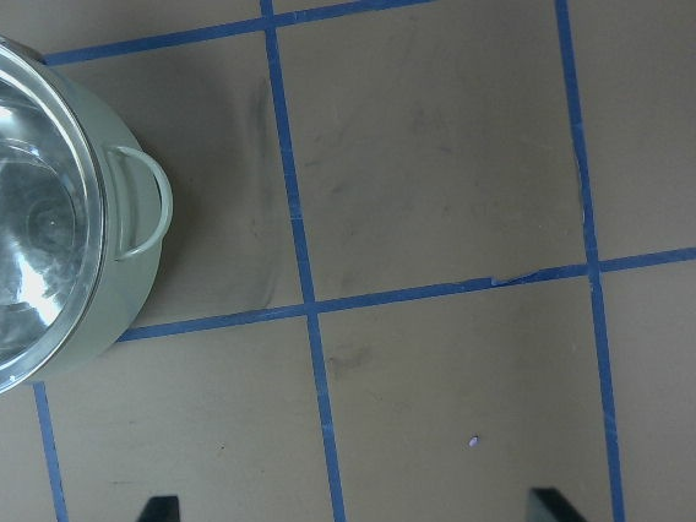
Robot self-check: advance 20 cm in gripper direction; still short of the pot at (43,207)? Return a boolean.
true
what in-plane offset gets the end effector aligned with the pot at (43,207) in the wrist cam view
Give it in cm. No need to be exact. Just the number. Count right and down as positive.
-21, -10
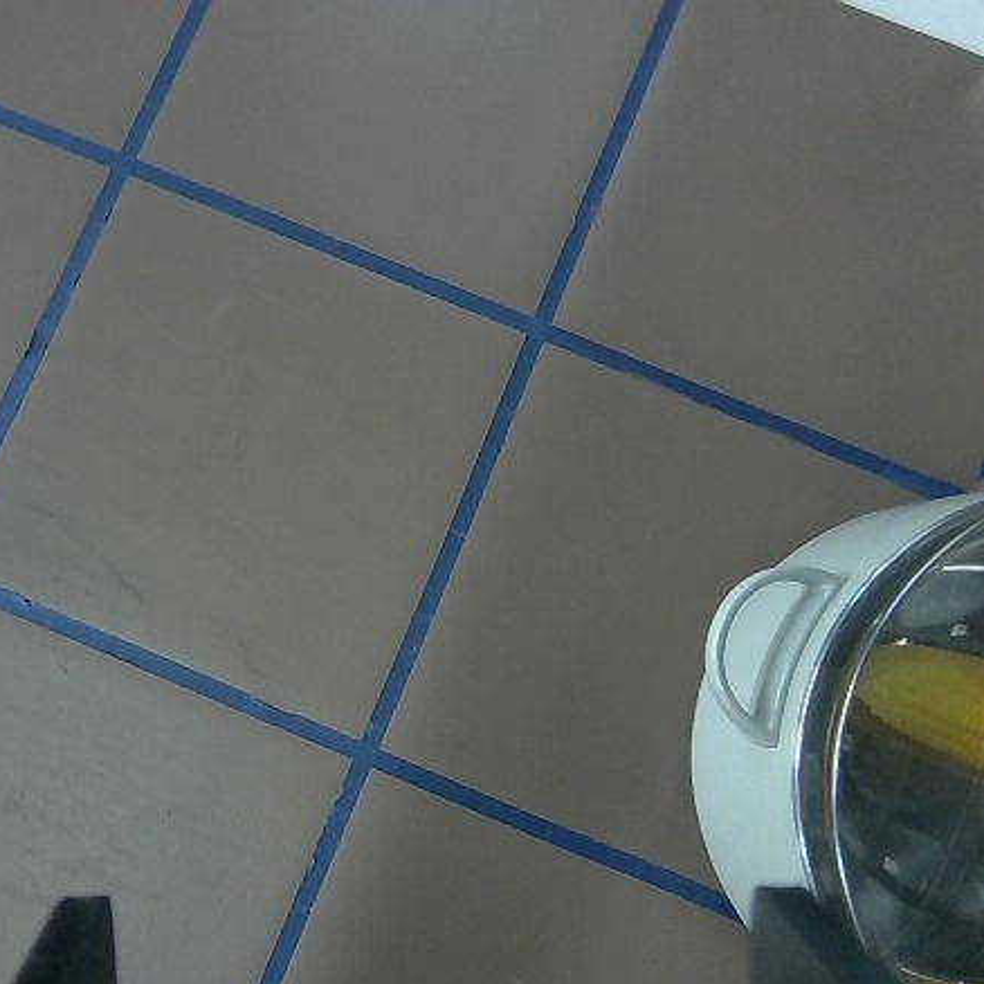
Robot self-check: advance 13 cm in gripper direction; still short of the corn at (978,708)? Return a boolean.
true
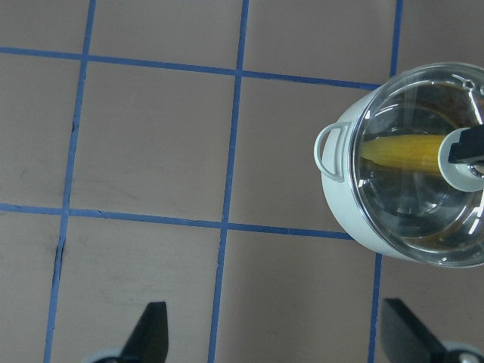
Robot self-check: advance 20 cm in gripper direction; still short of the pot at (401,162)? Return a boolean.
true
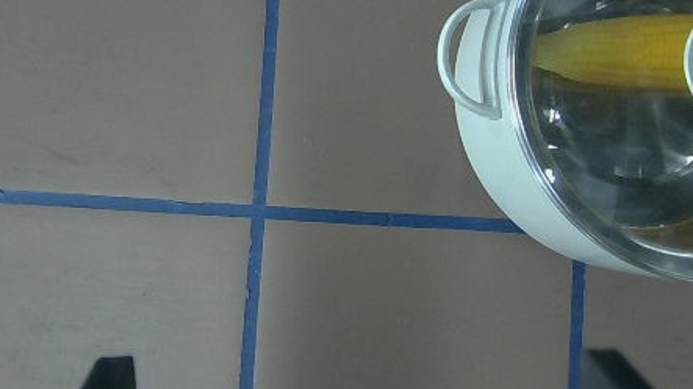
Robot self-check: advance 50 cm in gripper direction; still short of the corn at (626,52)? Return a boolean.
false
